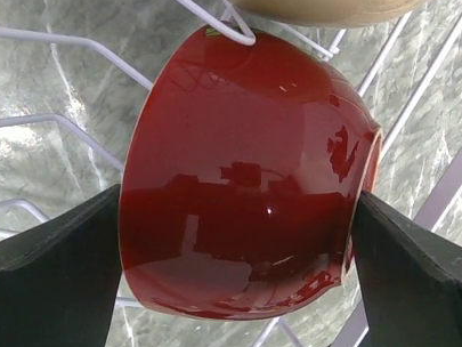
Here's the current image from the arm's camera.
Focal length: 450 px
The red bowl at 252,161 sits 28 mm from the gripper's fingertips.
